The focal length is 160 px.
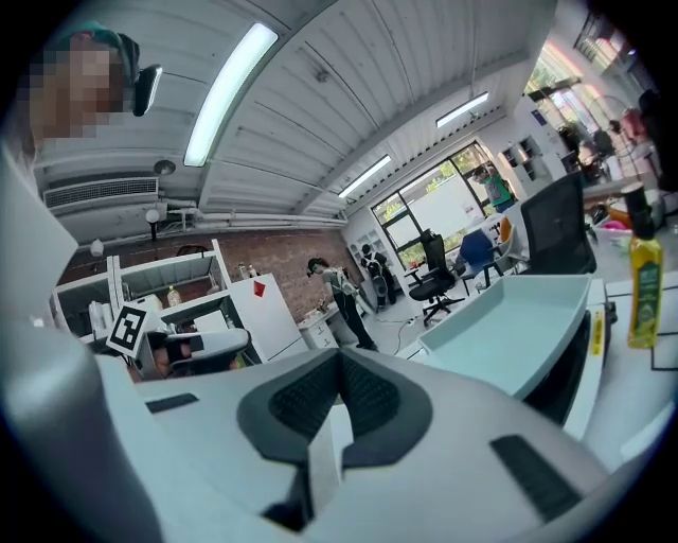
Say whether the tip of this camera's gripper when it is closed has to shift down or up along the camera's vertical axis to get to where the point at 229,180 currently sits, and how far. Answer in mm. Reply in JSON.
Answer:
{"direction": "up", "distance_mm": 1259}

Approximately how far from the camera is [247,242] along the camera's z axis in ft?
7.793

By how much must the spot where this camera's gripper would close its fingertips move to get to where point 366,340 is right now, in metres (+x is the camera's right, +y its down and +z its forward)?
(0.350, 0.864, 1.840)

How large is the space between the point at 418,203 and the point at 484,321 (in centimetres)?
420.3

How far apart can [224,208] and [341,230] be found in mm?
3166

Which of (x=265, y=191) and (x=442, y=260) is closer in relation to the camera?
(x=442, y=260)

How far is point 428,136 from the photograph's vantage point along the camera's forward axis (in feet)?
8.376

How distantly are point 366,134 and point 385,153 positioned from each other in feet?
2.756

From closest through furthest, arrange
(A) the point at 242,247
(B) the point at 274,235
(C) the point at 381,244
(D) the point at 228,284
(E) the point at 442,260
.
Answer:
(D) the point at 228,284 → (E) the point at 442,260 → (A) the point at 242,247 → (B) the point at 274,235 → (C) the point at 381,244

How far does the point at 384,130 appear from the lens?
200.1 cm

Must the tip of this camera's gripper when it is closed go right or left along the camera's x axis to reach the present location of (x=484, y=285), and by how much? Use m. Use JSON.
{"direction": "right", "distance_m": 1.196}

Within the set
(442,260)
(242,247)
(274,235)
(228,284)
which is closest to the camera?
(228,284)

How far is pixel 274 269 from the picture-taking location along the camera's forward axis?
8.375 ft

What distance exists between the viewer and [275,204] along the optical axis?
2.812 metres

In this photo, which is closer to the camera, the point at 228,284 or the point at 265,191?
the point at 228,284

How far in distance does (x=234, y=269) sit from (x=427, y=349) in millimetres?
2485

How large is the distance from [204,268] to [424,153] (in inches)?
189.70

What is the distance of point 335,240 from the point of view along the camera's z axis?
4281mm

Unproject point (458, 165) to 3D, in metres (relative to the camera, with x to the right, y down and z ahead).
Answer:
(2.836, -2.485, 2.888)

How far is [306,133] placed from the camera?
65.30 inches

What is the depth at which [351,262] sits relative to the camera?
4.343 m

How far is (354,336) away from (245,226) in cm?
246.4

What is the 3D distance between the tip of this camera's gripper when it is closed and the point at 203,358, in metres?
0.155

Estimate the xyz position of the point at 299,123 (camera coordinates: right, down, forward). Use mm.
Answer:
(-478, -1745, 1477)

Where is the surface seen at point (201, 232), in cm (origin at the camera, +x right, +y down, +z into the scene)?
(-193.1, -52.2, 180.4)

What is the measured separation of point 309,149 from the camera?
1.951 meters

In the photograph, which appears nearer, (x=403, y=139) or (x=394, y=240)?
(x=403, y=139)
